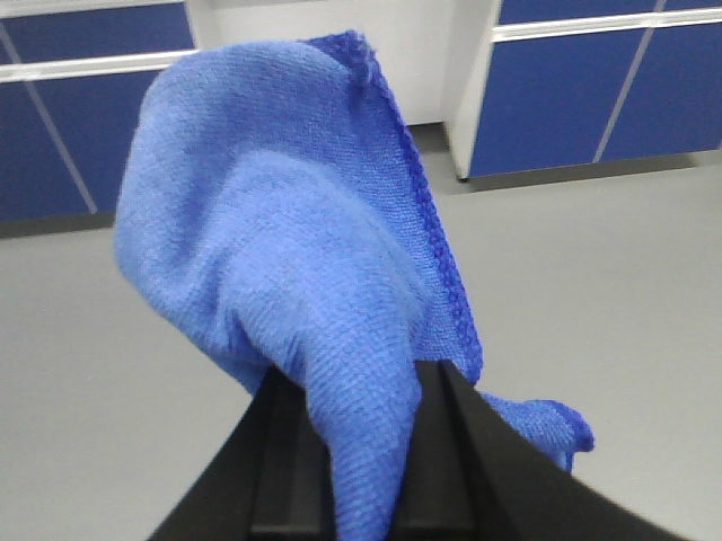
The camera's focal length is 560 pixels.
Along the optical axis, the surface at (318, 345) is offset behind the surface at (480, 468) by 0.024 m.
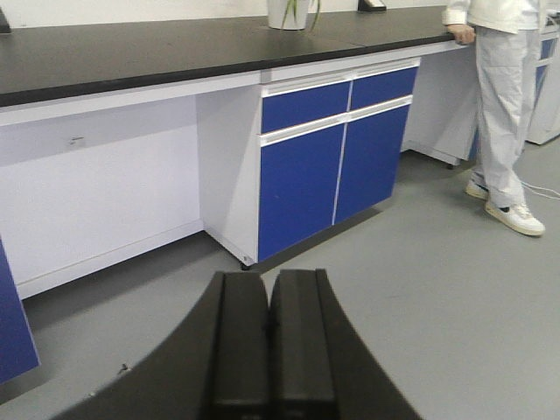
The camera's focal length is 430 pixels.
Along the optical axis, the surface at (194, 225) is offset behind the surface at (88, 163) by 0.372 m.
